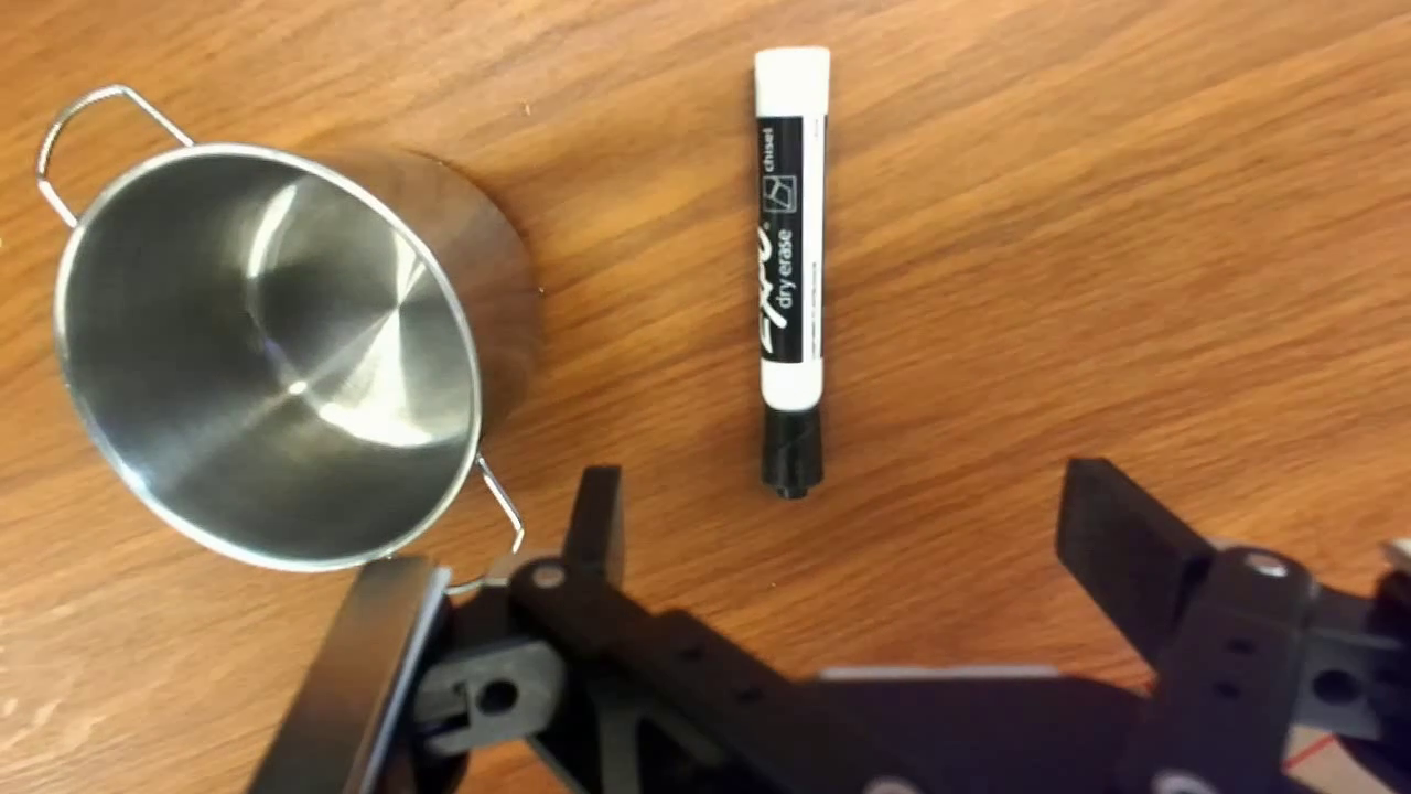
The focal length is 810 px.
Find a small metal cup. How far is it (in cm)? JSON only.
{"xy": [277, 364], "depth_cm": 24.7}
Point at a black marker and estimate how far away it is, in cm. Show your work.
Position in the image: (792, 244)
Opposite edges: (791, 47), (791, 497)
Size in pixels = 497 − 47 = 450 px
Real size ≈ 12.9 cm
Distance = focal length × real size / size in pixels = 810 × 12.9 / 450 = 23.2 cm
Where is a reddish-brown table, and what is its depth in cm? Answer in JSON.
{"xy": [992, 277], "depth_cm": 23.3}
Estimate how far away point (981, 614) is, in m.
0.268
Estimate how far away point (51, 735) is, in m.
0.312
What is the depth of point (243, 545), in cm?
19.2
